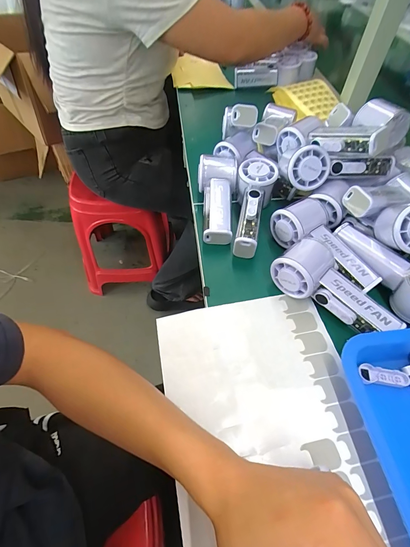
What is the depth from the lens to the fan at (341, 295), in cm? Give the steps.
Edge pixels: (304, 238), (396, 330)
Actual size across the view ≈ 15.3 cm
Size in the image = √((396 − 304)² + (330 − 238)²) = 130 px
Focal length ≈ 290 px
Distance from the camera = focal length × actual size / size in the image = 290 × 15.3 / 130 = 34.1 cm
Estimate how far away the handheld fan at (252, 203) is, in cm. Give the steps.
Edge pixels: (265, 157), (235, 256)
Actual size across the view ≈ 15.1 cm
Size in the image = √((265 − 235)² + (256 − 157)²) = 103 px
Distance from the camera = focal length × actual size / size in the image = 290 × 15.1 / 103 = 42.5 cm
